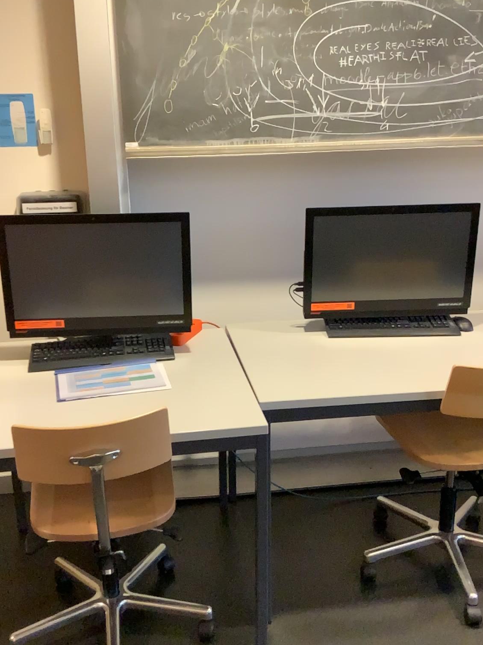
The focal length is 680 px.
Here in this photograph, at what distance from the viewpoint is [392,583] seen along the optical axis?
2215 millimetres

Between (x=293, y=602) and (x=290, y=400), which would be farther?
(x=293, y=602)

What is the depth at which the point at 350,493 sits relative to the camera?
2713mm

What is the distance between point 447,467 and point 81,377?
3.66 ft

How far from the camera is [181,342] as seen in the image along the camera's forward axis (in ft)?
7.41

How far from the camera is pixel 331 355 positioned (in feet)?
7.14

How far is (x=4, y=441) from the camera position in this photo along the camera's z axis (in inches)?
65.0

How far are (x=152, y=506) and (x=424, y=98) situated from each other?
1.61 metres

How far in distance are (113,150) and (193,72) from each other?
0.36 metres

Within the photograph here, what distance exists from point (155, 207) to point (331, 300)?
2.46 feet

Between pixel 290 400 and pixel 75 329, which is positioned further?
pixel 75 329

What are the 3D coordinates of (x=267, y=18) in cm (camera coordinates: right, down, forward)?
(8, -98, 218)

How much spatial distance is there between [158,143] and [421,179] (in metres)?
1.06

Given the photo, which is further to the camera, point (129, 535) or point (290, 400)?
point (129, 535)

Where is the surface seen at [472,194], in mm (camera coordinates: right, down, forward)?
(917, -506, 2720)

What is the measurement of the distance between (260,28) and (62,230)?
914 millimetres

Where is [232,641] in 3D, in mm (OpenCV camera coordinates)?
(-27, 928, 2011)

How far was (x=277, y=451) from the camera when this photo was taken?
2.83 meters

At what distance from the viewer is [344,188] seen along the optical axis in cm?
264

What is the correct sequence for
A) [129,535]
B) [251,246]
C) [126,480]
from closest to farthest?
1. [126,480]
2. [129,535]
3. [251,246]

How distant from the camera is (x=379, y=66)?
2.28 metres

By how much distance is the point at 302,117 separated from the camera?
2.30 metres

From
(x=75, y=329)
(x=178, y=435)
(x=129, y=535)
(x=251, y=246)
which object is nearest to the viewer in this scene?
(x=178, y=435)
